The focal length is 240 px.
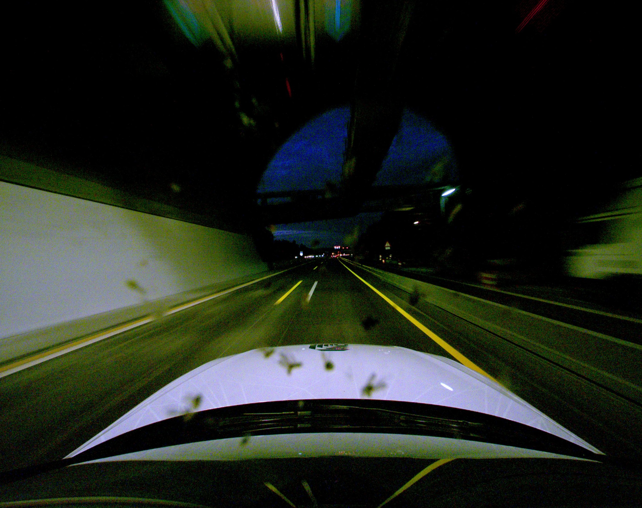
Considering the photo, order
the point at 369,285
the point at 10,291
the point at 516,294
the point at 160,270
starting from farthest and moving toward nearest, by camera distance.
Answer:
1. the point at 369,285
2. the point at 160,270
3. the point at 516,294
4. the point at 10,291

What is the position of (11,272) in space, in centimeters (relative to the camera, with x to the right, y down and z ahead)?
(-636, 39, 486)

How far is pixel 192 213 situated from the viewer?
10.6 metres

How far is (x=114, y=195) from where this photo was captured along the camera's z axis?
6827 mm

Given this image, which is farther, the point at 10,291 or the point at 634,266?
the point at 634,266

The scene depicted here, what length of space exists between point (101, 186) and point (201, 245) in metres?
5.90

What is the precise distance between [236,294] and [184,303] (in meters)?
1.96

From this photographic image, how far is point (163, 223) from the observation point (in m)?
9.04

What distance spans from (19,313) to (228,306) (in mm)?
4064

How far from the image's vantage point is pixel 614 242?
19.4 feet

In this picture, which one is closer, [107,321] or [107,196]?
[107,321]

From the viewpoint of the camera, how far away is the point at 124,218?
7.40m

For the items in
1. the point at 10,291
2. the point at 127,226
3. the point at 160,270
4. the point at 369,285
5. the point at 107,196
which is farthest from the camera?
the point at 369,285

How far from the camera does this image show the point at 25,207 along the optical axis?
5020 mm

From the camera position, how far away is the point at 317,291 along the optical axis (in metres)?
9.97

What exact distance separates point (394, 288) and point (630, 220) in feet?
21.4

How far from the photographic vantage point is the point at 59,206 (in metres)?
5.62

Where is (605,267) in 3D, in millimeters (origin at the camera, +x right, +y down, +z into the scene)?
(7172, 383, 6144)

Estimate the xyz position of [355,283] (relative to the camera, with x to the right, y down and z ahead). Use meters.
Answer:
(1.52, 1.55, 12.13)

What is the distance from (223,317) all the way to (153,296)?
14.3ft

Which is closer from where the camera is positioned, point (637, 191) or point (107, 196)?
point (637, 191)

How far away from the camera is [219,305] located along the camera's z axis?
294 inches

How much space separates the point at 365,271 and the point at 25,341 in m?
18.4
